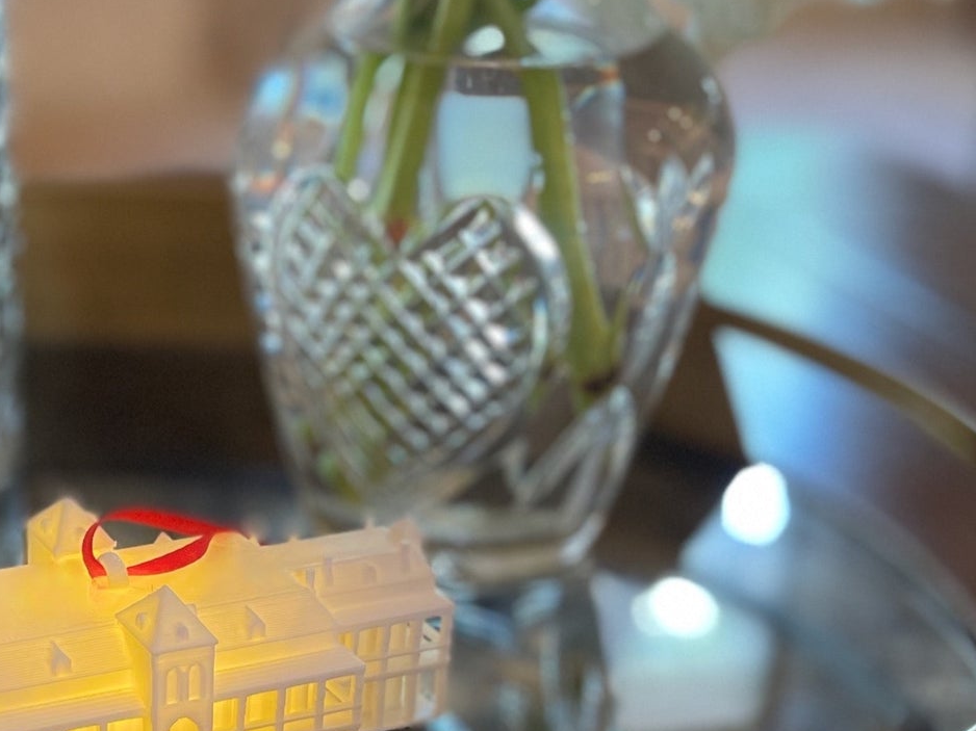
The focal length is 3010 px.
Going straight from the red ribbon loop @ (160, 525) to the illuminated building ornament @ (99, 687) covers 4.0 cm.
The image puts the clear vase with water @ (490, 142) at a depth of 58.8 cm.
